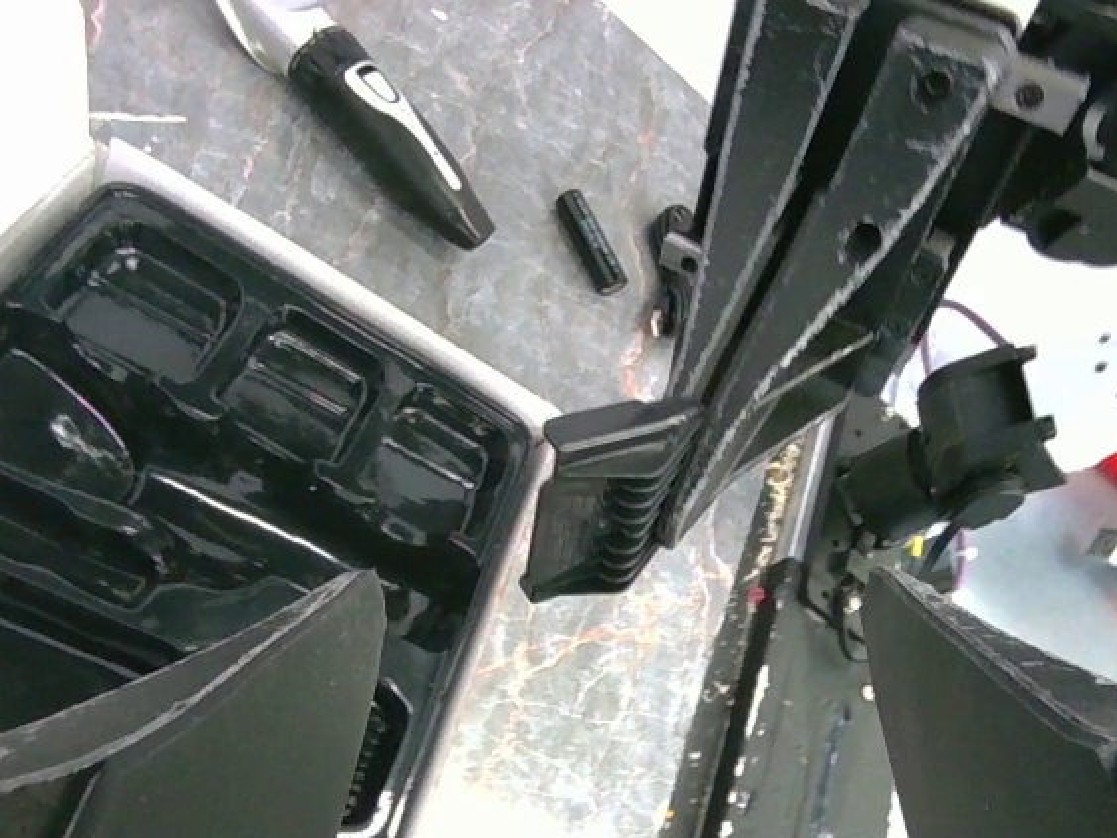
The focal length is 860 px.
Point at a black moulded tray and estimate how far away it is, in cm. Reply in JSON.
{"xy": [171, 447], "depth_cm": 31.2}
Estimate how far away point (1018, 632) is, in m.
0.650
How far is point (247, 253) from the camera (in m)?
0.334
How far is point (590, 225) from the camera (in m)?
0.519
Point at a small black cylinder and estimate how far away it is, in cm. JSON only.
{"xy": [580, 227], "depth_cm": 51.9}
